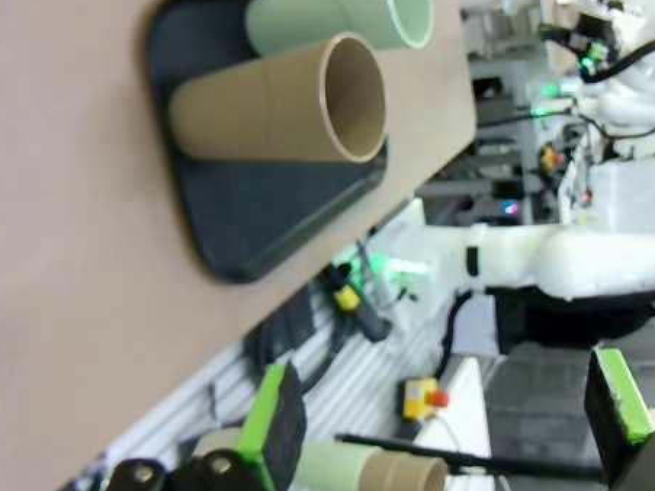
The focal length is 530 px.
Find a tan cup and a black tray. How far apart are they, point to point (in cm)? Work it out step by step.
Tan cup: pixel (305, 105), depth ≈ 31.5 cm
Black tray: pixel (253, 211), depth ≈ 48.0 cm
Difference in the image plane ≈ 10.7 cm
Depth difference = 48.0 − 31.5 = 16.5 cm
Straight-line distance = √(difference in the image plane² + depth difference²) = √(10.7² + 16.5²) = 19.7 cm
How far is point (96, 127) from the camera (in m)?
0.332
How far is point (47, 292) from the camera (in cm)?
29.2
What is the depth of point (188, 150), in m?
0.399
